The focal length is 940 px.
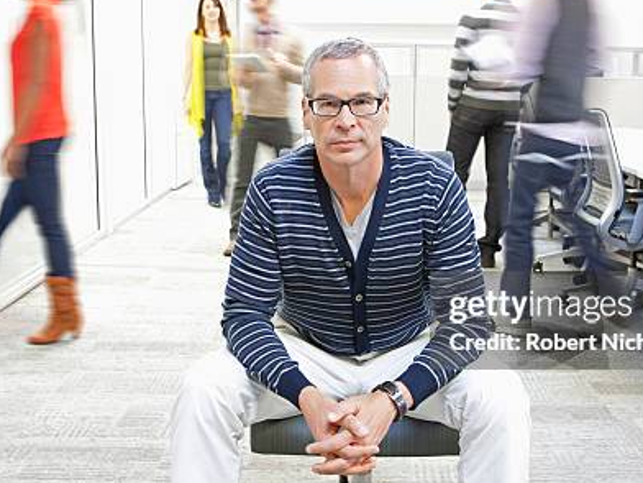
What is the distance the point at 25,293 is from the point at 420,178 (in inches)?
104

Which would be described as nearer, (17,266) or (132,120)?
(17,266)

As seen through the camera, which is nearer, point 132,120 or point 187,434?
point 187,434

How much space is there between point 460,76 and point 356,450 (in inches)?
114

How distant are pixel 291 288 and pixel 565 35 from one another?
70.9 inches

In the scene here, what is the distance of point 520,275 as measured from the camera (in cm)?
344

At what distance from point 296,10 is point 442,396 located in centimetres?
1346

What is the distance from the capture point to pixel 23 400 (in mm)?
2702

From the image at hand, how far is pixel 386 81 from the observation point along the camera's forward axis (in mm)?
1598

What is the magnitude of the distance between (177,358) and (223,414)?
163cm

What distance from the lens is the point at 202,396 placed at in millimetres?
1492

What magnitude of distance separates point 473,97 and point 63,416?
234 centimetres

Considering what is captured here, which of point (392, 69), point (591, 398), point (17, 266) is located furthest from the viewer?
point (392, 69)

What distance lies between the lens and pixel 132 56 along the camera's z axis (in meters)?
5.77

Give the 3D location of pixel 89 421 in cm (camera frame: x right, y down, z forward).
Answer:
(-62, 48, 256)

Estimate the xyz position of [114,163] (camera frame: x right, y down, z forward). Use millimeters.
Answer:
(-1189, -447, 5426)

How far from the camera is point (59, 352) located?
3147 millimetres

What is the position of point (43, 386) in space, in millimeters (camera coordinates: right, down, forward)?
(-819, 427, 2816)

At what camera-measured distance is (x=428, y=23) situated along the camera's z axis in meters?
14.4

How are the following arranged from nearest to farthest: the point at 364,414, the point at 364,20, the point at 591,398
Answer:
the point at 364,414, the point at 591,398, the point at 364,20

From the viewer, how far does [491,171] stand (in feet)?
14.2

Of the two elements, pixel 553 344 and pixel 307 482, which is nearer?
pixel 307 482

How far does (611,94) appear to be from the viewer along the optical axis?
667 cm
